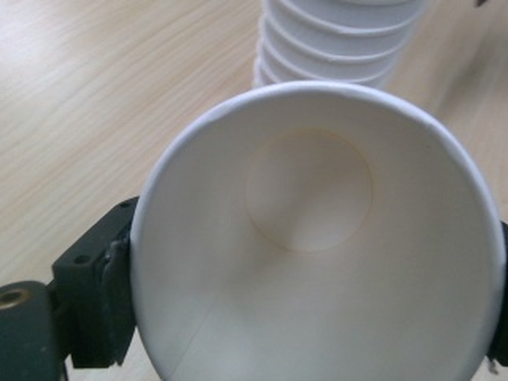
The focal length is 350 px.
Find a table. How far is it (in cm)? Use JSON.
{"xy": [40, 119], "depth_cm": 23.8}
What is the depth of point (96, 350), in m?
0.069
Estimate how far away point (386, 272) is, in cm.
9.9
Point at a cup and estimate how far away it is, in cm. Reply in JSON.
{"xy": [318, 262], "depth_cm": 12.4}
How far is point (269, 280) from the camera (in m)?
0.116
